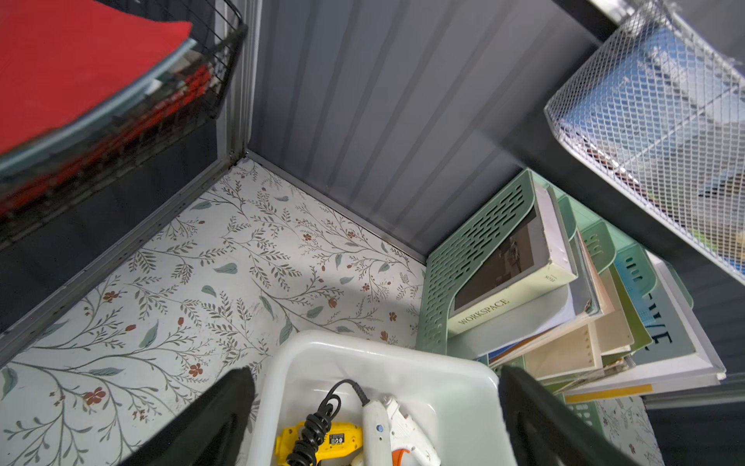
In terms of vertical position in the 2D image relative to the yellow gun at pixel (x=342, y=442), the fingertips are further up.
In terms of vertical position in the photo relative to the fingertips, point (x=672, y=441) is further down.
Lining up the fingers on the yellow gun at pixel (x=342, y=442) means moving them 3.7cm to the left and 28.0cm down.
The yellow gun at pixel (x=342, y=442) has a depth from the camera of 32.8cm.
